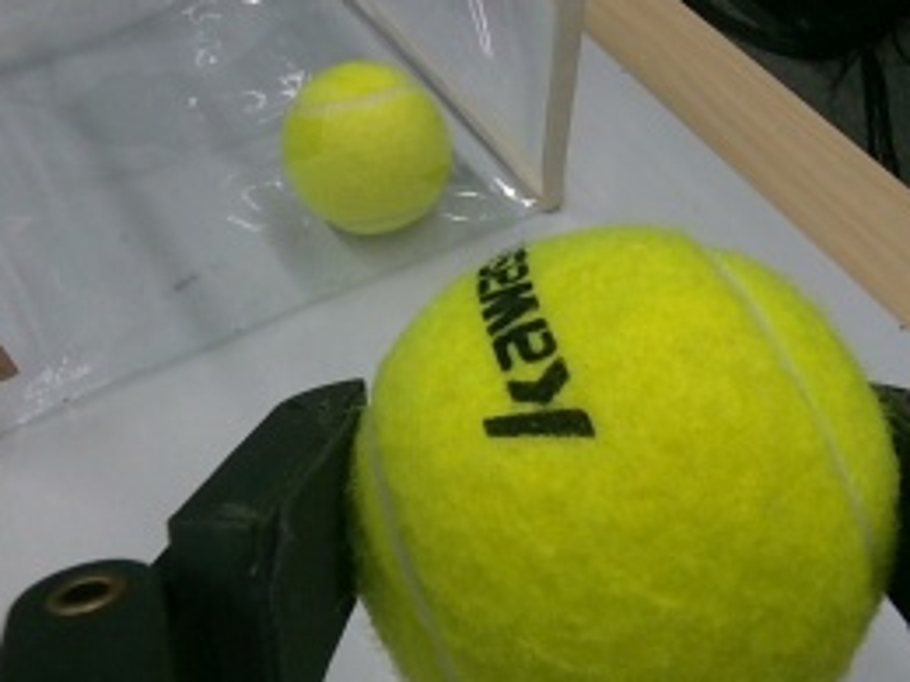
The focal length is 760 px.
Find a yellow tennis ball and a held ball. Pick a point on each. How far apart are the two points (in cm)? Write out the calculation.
Yellow tennis ball: at (621, 494), depth ≈ 6.9 cm
Held ball: at (372, 148), depth ≈ 28.1 cm
Gap across the image ≈ 12.1 cm
Depth gap = 28.1 - 6.9 = 21.2 cm
Straight-line distance = √(gap across the image² + depth gap²) = √(12.1² + 21.2²) = 24.4 cm
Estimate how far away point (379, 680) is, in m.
0.23
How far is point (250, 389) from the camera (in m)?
0.28
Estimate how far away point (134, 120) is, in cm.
35.3
